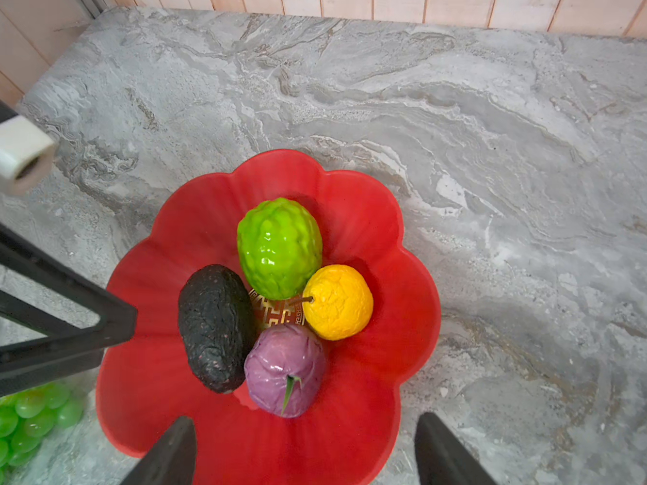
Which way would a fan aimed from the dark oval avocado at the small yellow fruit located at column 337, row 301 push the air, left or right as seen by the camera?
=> right
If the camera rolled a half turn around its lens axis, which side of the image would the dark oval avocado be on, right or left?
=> right
